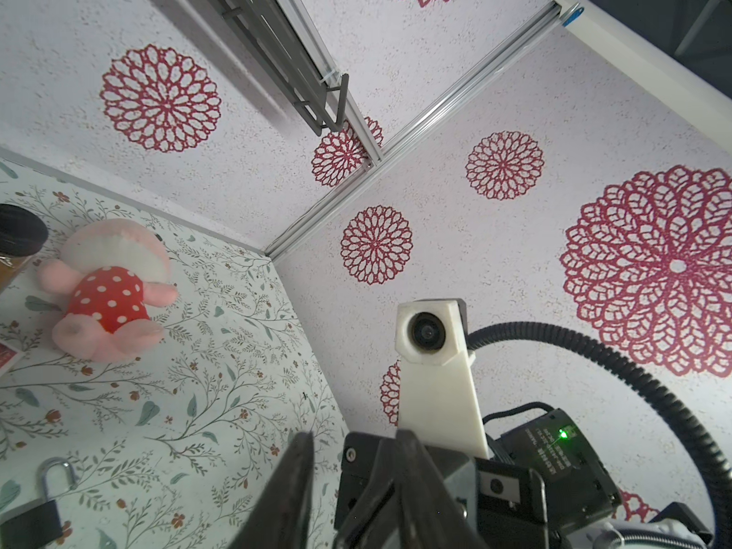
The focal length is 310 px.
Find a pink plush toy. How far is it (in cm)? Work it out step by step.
Location: (110, 269)
Edges: (94, 222), (125, 359)
Span in pixels = √((125 - 94)² + (359 - 222)²) = 140 px
Actual span ≈ 16.5 cm
Distance from the camera = focal length × actual span / span in pixels = 310 × 16.5 / 140 = 36.5 cm
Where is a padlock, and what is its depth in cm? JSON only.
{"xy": [22, 527], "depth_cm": 23.5}
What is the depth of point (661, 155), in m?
0.631
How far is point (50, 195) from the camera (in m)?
0.428
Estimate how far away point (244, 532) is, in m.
0.064
